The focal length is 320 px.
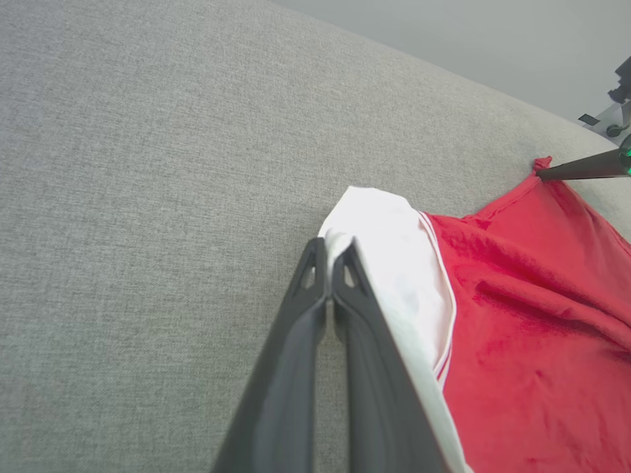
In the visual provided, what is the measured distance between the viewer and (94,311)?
0.143 metres

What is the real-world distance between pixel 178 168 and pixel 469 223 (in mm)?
209

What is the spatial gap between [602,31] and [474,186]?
0.614 metres

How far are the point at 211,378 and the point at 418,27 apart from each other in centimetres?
65.5

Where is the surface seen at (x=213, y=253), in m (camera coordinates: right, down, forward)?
(-0.054, 0.009, 0.172)

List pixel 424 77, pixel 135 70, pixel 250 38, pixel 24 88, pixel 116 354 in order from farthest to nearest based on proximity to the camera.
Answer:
pixel 424 77 → pixel 250 38 → pixel 135 70 → pixel 24 88 → pixel 116 354

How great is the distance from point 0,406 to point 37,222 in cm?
7.9

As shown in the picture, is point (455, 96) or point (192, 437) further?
point (455, 96)

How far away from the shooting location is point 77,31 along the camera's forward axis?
0.202 metres

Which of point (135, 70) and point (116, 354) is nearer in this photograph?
point (116, 354)

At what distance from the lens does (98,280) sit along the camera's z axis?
14.8 centimetres

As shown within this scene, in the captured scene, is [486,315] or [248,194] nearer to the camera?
[248,194]

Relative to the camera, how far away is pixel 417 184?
9.93 inches

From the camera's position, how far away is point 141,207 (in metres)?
0.168

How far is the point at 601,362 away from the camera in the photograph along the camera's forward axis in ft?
0.819

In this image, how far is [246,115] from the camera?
0.219m

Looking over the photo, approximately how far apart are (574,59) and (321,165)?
73.8 centimetres

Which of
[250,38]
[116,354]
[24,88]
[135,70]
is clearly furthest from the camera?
[250,38]

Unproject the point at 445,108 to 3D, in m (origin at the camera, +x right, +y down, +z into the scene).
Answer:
(0.137, -0.135, 0.330)

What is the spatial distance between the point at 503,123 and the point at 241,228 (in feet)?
1.150

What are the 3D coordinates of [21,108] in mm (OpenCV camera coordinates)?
(-161, -70, 167)

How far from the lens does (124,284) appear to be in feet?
0.498

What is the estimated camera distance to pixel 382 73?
12.46 inches
